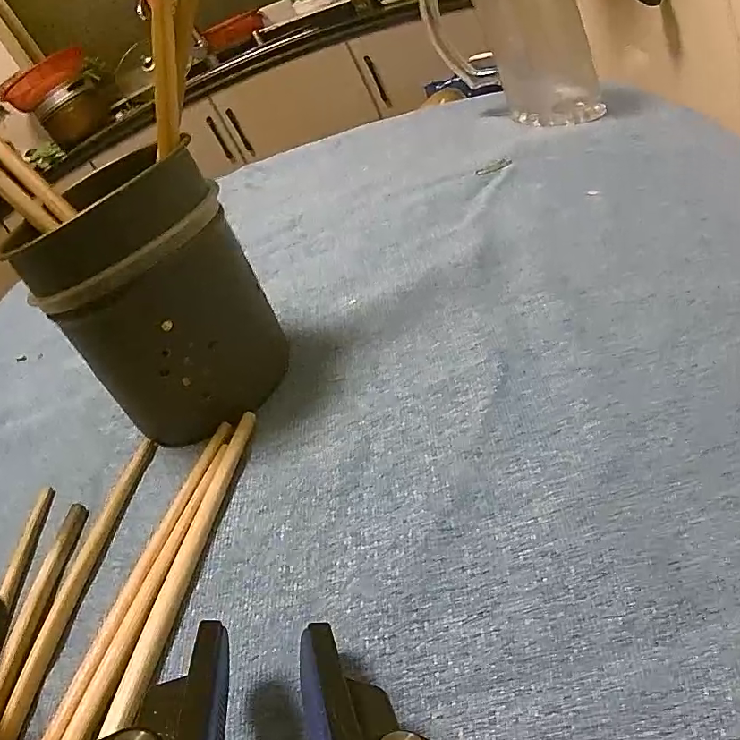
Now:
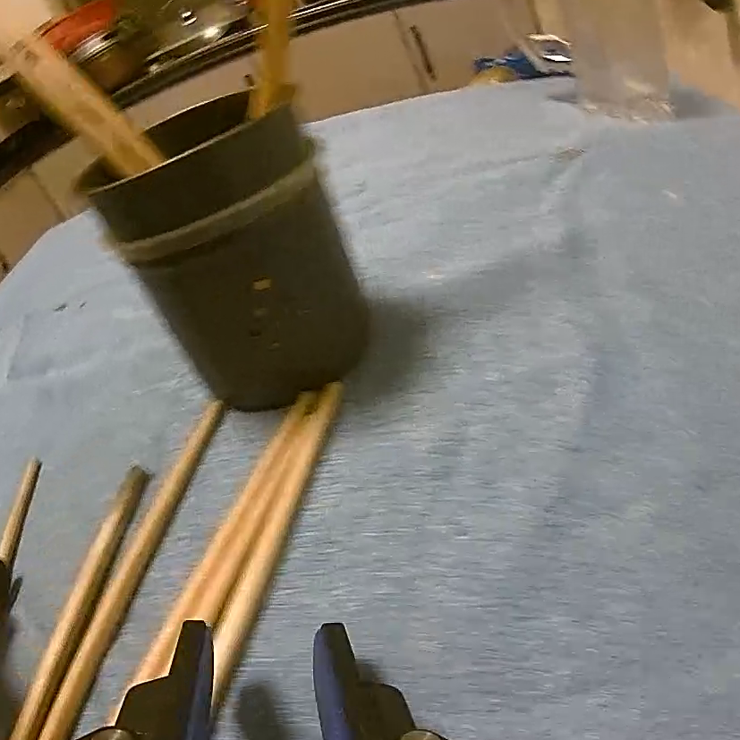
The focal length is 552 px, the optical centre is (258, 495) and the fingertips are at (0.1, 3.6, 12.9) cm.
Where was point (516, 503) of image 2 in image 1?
[415, 510]
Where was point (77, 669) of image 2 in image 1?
[19, 693]
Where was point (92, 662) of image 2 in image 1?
[33, 685]
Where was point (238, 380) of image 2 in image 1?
[161, 418]
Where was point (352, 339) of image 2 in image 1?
[268, 370]
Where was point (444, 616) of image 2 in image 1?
[341, 623]
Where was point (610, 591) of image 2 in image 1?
[508, 588]
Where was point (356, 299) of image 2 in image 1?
[272, 331]
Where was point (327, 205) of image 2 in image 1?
[230, 245]
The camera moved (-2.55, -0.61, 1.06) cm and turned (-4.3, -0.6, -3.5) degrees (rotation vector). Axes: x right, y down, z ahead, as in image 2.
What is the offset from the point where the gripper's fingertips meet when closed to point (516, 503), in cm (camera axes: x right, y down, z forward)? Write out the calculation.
Same point in image 1: (415, 510)
Lens distortion: too large to triangulate
Estimated depth ≈ 14.0 cm
Right of the camera ≈ 7.1 cm
Down from the camera ≈ 0.2 cm
From the fingertips = (right, down, depth) - fingertips = (7.1, 0.2, 14.0) - (0.1, 3.6, 12.9) = (7.0, -3.4, 1.1) cm
Between the fingers? no
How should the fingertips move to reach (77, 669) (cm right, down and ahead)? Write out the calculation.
Same point in image 1: (19, 693)
Lens distortion: too large to triangulate
Estimated depth ≈ 15.9 cm
Right of the camera ≈ -5.6 cm
Down from the camera ≈ 5.4 cm
From the fingertips = (right, down, depth) - fingertips = (-5.6, 5.4, 15.9) - (0.1, 3.6, 12.9) = (-5.7, 1.8, 3.0) cm
Between the fingers? no
